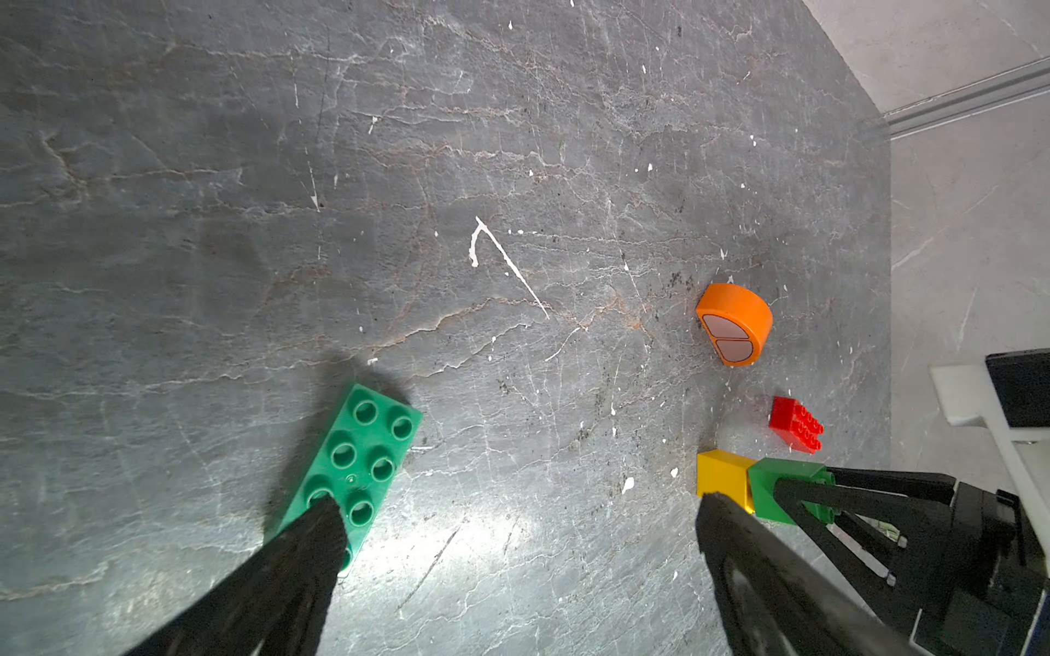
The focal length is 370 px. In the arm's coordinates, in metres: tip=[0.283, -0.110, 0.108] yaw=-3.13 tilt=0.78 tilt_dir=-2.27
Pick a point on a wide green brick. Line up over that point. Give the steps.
Wide green brick: at (354, 460)
Spot straight below the gripper: (414, 443)
Error right in the image: about -0.030 m
Error up in the image: about 0.002 m
Image right, in the arm's axes = (cos(yaw), sin(yaw)) = (cos(-3.13), sin(-3.13)) = (-1.000, -0.012)
Image up, in the arm's axes = (-sin(yaw), cos(yaw)) = (0.012, -1.000)
Move = error right * image right + error up * image up = -0.030 * (-1.000, -0.012) + 0.002 * (0.012, -1.000) = (0.030, -0.002) m
Target = tip + move = (0.283, -0.110) + (0.030, -0.002) = (0.313, -0.112) m
Length of the move = sqrt(0.030^2 + (-0.002)^2) = 0.030 m
Lined up before the move (within 0.02 m)? 0.030 >= 0.02, so no
